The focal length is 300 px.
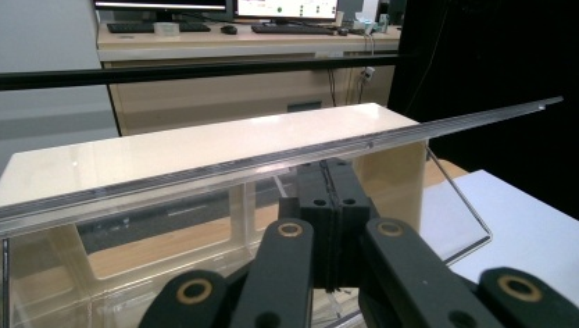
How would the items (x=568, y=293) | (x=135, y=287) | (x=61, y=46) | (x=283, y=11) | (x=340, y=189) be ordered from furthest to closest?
(x=283, y=11) → (x=61, y=46) → (x=568, y=293) → (x=135, y=287) → (x=340, y=189)

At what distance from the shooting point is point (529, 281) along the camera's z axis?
0.187ft

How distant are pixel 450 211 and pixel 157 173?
0.676 feet

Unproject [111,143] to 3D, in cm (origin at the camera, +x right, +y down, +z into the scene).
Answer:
(-11.1, -1.3, 18.6)

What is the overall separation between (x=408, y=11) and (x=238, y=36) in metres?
0.843

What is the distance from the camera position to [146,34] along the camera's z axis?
1356 millimetres

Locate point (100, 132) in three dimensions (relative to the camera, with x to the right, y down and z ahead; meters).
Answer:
(-0.764, -0.127, 1.211)

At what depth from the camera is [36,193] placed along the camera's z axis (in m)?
0.139

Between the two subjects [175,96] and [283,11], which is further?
[283,11]

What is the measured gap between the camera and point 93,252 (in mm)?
224

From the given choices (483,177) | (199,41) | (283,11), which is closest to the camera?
(483,177)

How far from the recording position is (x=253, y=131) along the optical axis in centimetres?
21.4

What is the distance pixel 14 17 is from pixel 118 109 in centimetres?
40.7

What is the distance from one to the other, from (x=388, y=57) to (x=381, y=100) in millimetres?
474

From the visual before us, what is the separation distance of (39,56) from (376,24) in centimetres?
174.6

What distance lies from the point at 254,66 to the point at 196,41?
1.224 feet

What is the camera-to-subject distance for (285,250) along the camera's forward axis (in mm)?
66

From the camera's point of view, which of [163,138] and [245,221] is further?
[245,221]

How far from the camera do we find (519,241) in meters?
0.503

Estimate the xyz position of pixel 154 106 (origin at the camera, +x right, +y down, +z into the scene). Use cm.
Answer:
(-57.1, -24.4, 127.3)

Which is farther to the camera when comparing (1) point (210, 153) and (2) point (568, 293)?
(2) point (568, 293)

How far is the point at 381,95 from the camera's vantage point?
1.840m

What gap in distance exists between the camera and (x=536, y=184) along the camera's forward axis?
46.31 inches
